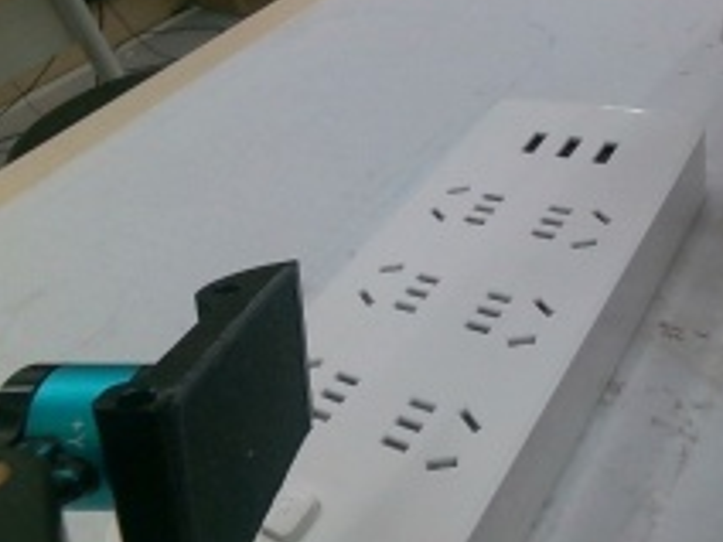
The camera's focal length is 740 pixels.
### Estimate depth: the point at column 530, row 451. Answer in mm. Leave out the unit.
175

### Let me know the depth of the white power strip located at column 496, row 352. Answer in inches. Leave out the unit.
8

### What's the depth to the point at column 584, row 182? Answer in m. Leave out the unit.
0.24

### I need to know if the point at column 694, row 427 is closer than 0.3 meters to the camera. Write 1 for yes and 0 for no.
1

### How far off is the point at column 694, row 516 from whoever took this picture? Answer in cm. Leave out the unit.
17

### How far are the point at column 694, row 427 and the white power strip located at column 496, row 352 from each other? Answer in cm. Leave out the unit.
6

